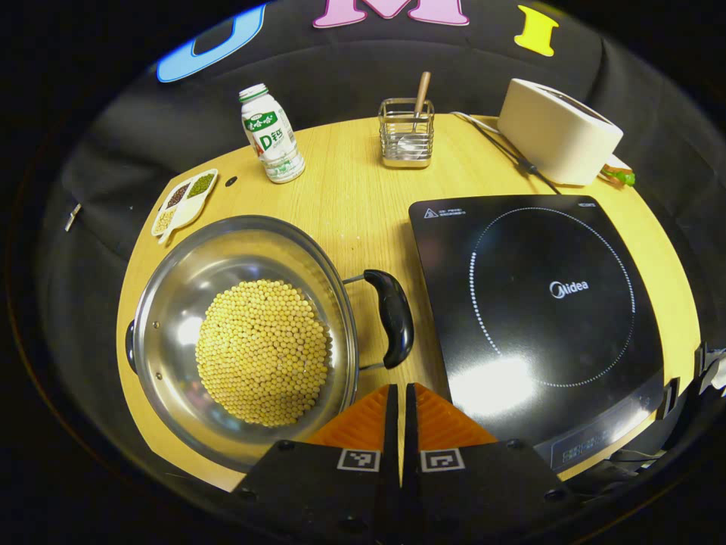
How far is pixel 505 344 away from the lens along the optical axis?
153 mm

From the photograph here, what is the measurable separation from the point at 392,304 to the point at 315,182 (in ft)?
0.928

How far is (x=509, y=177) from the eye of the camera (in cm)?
30.1

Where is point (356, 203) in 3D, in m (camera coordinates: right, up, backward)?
(-0.011, 0.105, -0.317)

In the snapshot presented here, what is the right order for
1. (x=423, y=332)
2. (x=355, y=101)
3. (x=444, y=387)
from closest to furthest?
(x=444, y=387) < (x=423, y=332) < (x=355, y=101)

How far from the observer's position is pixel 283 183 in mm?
368

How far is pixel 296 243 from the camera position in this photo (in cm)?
21.1

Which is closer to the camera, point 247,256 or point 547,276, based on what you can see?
point 547,276

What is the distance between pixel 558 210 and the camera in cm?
19.6

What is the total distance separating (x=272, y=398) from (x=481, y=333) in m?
0.216

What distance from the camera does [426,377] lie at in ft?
0.650

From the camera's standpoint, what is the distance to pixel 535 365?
0.139 metres

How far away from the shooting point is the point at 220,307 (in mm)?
265

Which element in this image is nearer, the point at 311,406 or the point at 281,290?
the point at 311,406

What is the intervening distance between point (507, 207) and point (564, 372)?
19.0 centimetres

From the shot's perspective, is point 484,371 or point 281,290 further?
point 281,290

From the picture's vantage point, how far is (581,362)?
127mm

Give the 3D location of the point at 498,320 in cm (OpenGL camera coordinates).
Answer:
(10.4, -4.3, -16.3)

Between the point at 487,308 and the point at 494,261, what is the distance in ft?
0.160

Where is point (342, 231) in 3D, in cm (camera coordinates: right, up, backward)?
(-2.6, 5.8, -29.9)

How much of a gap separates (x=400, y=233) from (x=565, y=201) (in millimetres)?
211

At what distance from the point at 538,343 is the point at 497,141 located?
16.80 inches

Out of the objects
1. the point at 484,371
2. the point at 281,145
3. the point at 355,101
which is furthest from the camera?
the point at 355,101
